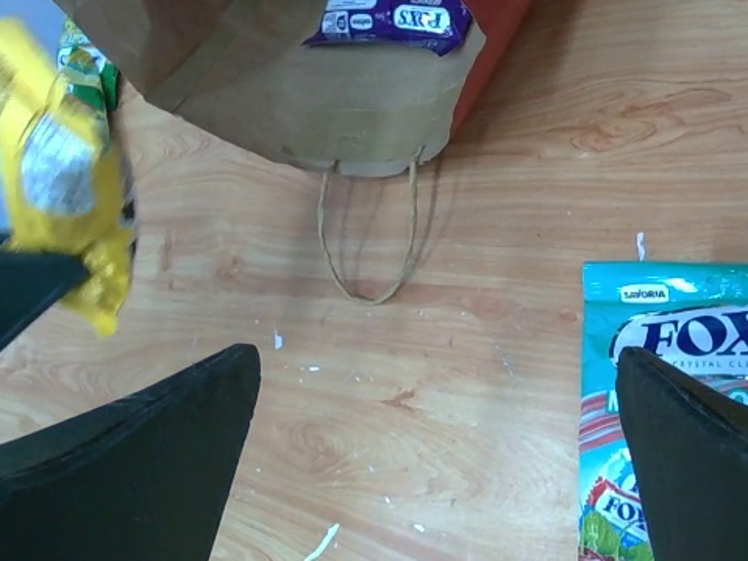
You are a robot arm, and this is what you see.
### If the purple packet at <391, 0> and the yellow packet at <56, 157> were packed into a tray keeping their left-to-right order from the photo, which end would the yellow packet at <56, 157> go in, left or right?
left

### Which has less clearance from the photo's top edge, the purple packet at <391, 0> or the yellow packet at <56, 157>?
the purple packet

### If you had to point to where the yellow packet at <56, 157> isn't, would you point left or right of centre?
right

### If the photo were read like a map with north at the top, which of the yellow packet at <56, 157> or the purple packet at <391, 0> would be further south?
the yellow packet

### Stretching a string straight from the camera to each, which of the purple packet at <391, 0> or the yellow packet at <56, 157> needs less string?
the yellow packet

### If the purple packet at <391, 0> and the yellow packet at <56, 157> were slid sideways until both sat on one line of sight from the camera, which would be hidden behind the other, the purple packet at <391, 0> or the yellow packet at <56, 157>?
the purple packet

